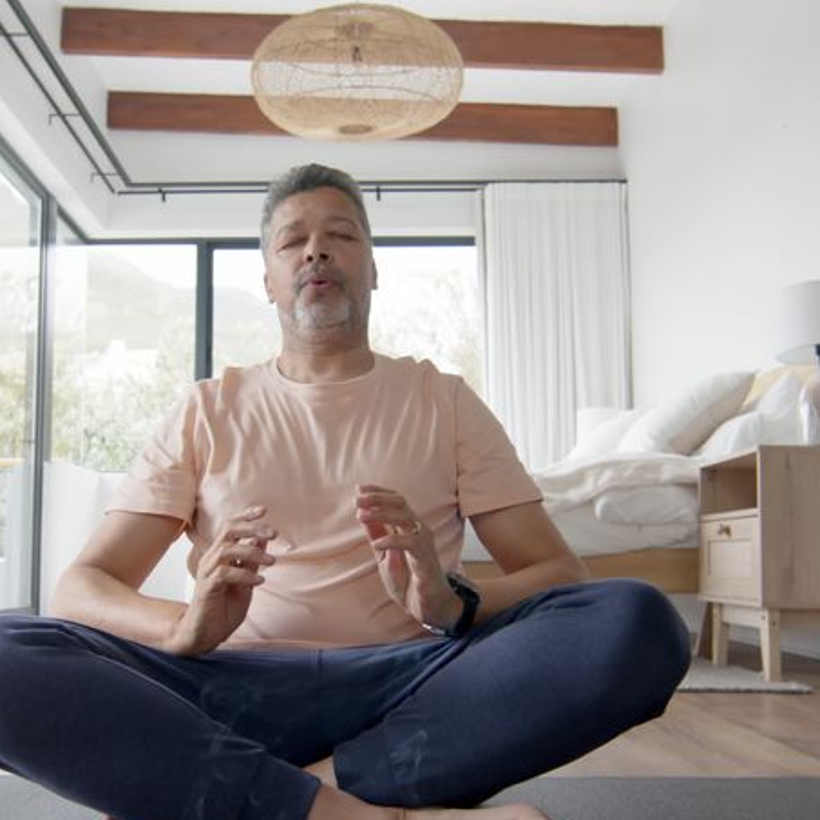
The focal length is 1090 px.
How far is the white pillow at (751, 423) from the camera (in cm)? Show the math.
Edge pixels: (693, 455), (803, 430)
True span ≈ 37.7 cm
Apparent span = sqrt((803 - 693)^2 + (455 - 430)^2) = 113 px
Distance = focal length * true span / apparent span = 1090 * 37.7 / 113 = 363.7 cm
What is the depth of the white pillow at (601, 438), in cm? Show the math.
Edge pixels: (564, 461), (639, 414)
True span ≈ 38.8 cm
Apparent span = sqrt((639 - 564)^2 + (461 - 414)^2) = 89 px
Distance = focal length * true span / apparent span = 1090 * 38.8 / 89 = 475.2 cm
